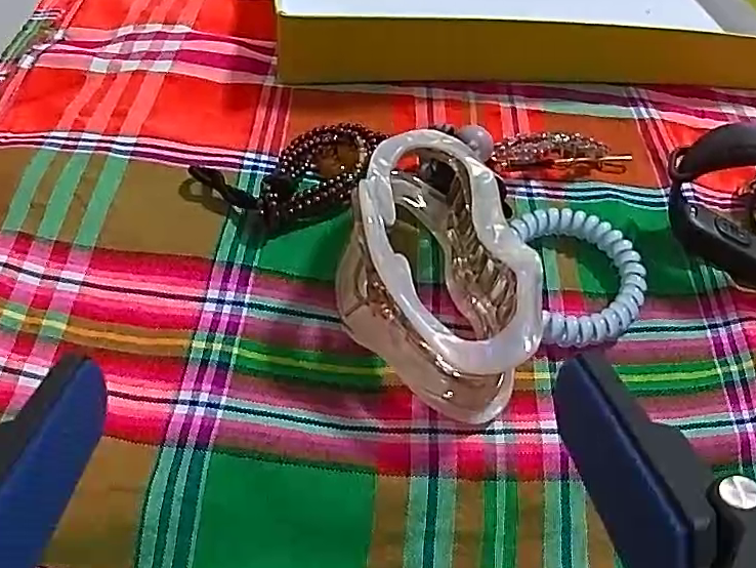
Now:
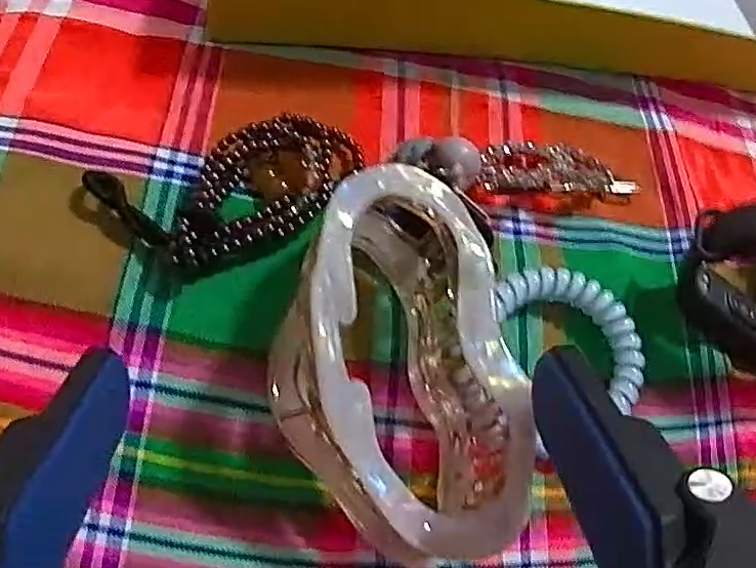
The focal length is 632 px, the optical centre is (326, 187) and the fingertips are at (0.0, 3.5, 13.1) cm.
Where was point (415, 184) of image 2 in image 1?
[436, 138]
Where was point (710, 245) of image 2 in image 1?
[685, 167]
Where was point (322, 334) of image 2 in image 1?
[371, 225]
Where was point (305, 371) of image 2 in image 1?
[362, 271]
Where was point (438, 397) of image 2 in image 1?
[470, 297]
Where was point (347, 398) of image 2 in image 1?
[392, 264]
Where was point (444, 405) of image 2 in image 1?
[475, 302]
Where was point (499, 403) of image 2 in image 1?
[508, 265]
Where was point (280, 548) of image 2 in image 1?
[346, 418]
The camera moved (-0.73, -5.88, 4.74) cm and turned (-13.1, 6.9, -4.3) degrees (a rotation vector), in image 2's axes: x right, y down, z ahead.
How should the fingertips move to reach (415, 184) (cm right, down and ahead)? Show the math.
Match in image 1: (436, 138)
Lens distortion: small
Without the rotation = (436, 138) rotated by (13.1, -6.9, 4.3) degrees = (371, -5)
Parallax in y = -5 - 184 = -189 px
Pixels from centre = -5 - 187 = -192 px
Depth = (focal length * move down - pixels from centre * move ahead) / parallax = (632 * (-5.88) - (-192) * 4.74) / (-189) = (-3716.16 - (-910.08)) / (-189) = -2806.08 / (-189) = 14.8 cm
Right of the camera = (x - centre x) * depth / focal length = (415 - 326) * 14.8 / 632 = 2.1 cm
Down from the camera = (y - centre y) * depth / focal length = (184 - 187) * 14.8 / 632 = -0.1 cm
From the fingertips = (right, down, depth) - fingertips = (2.1, -0.1, 14.8) - (0.0, 3.5, 13.1) = (2.1, -3.6, 1.7) cm
Between the fingers? no
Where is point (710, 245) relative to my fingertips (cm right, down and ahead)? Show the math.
Match in image 1: (685, 167)
Lens distortion: large, but it has little effect on this depth
Without the rotation = (685, 167) rotated by (13.1, -6.9, 4.3) degrees = (604, 48)
Parallax in y = 48 - 245 = -197 px
Pixels from centre = 48 - 187 = -139 px
Depth = (focal length * move down - pixels from centre * move ahead) / parallax = (632 * (-5.88) - (-139) * 4.74) / (-197) = (-3716.16 - (-658.86)) / (-197) = -3057.3 / (-197) = 15.5 cm
Right of the camera ≈ 10.9 cm
Down from the camera ≈ 1.7 cm
From the fingertips = (right, down, depth) - fingertips = (10.9, 1.7, 15.5) - (0.0, 3.5, 13.1) = (10.9, -1.8, 2.4) cm
Between the fingers? no
